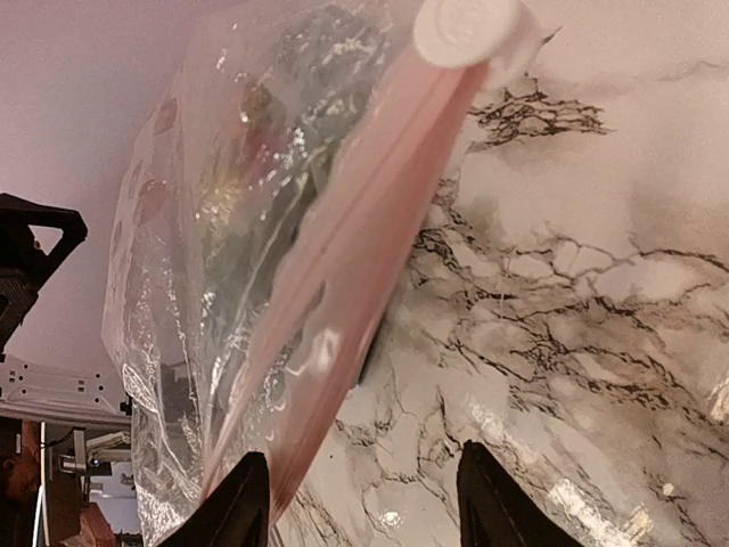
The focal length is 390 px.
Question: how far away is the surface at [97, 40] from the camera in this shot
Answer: ~478 mm

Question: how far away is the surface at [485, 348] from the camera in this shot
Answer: ~155 mm

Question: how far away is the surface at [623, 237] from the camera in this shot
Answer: ~108 mm

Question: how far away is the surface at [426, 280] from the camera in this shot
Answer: ~195 mm

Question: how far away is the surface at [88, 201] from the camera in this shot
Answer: ~566 mm

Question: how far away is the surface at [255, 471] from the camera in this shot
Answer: ~82 mm

